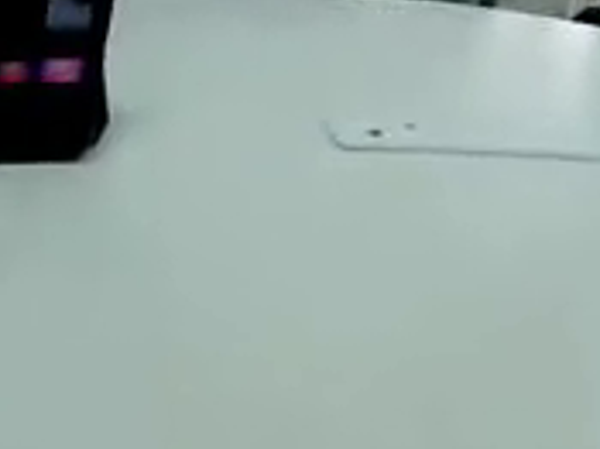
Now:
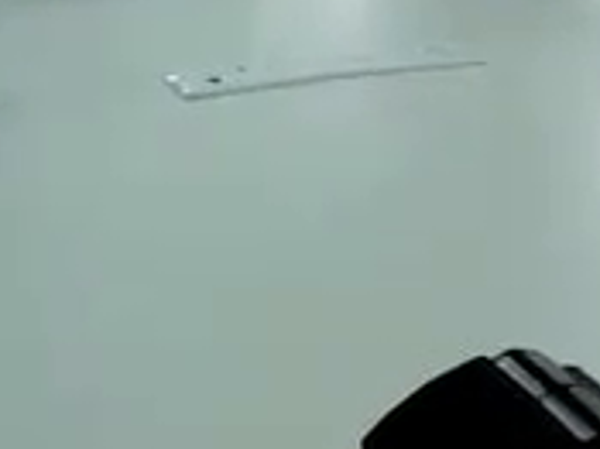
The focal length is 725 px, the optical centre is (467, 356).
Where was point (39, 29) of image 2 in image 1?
[207, 43]
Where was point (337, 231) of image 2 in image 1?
[458, 337]
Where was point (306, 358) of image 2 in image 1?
out of view
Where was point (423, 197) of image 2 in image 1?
[572, 313]
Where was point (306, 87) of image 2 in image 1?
[476, 159]
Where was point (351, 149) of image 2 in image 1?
[505, 239]
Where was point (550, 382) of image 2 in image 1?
out of view
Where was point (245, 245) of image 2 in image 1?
[344, 332]
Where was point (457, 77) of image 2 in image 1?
out of view
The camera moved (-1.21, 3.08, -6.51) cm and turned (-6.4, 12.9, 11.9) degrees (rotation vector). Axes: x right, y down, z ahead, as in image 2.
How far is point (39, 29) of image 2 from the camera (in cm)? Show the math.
Match in image 1: (207, 43)
Lens distortion: too large to triangulate
Estimated depth ≈ 59.6 cm
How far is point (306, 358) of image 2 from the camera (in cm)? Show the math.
Match in image 1: out of view, so can't triangulate
Estimated depth ≈ 29.8 cm
